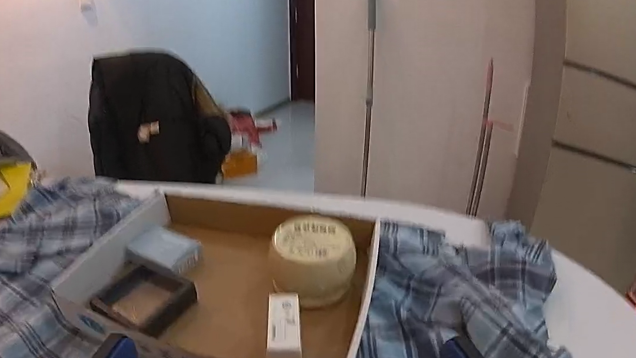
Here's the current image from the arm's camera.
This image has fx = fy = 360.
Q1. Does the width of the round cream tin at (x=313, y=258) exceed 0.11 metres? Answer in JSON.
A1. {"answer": false}

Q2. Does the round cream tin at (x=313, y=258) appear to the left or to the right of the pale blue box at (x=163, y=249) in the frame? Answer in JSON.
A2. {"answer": "right"}

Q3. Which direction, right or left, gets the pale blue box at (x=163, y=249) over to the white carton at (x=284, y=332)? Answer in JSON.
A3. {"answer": "right"}

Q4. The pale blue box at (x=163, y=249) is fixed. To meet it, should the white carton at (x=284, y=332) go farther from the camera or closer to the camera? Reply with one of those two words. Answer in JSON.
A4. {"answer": "farther"}

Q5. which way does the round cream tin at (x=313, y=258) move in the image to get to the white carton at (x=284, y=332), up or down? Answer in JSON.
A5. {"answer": "down"}

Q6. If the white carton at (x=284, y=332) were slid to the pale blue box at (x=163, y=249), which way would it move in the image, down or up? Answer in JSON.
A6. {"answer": "up"}

